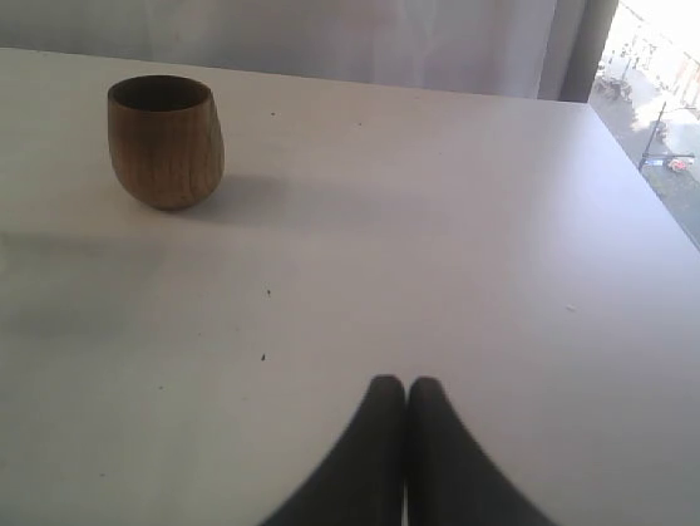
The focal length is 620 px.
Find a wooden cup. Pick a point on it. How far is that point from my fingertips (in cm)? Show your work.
Where the fingertips would meet: at (408, 447), depth ≈ 12.0 cm
Wooden cup: at (164, 141), depth ≈ 41.1 cm
Ahead = object depth - fingertip depth = 41.1 - 12.0 = 29.1 cm
Right of the fingertips ≈ -15.7 cm
Down from the fingertips ≈ -12.1 cm
Total distance = sqrt(ahead^2 + right^2 + down^2) = sqrt(29.1^2 + (-15.7)^2 + (-12.1)^2) = 35.2 cm
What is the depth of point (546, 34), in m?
0.74
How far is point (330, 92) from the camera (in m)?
0.69
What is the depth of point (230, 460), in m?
0.29
